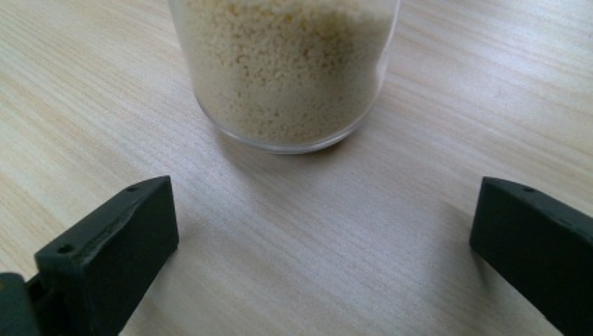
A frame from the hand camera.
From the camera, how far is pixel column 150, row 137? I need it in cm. 13.6
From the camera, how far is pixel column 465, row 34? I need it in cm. 16.8
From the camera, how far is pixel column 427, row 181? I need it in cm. 12.5
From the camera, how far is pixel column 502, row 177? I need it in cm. 12.6
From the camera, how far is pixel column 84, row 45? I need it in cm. 16.5
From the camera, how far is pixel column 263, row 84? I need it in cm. 9.5
